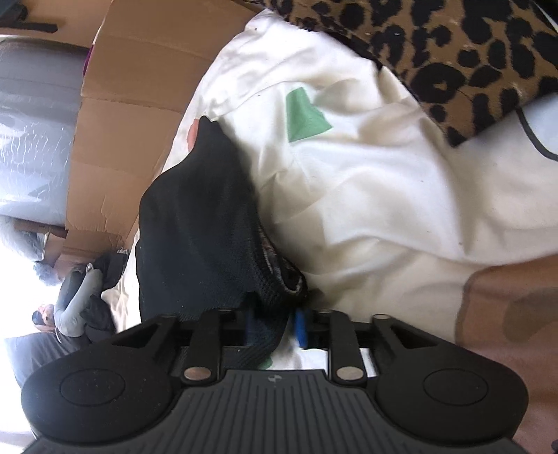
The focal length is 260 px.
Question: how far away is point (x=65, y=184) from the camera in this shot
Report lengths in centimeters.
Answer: about 49.8 cm

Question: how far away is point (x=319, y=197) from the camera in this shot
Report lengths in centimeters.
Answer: about 15.2 cm

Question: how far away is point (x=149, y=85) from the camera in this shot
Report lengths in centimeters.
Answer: about 32.8 cm

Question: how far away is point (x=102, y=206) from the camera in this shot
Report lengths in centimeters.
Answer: about 57.5 cm

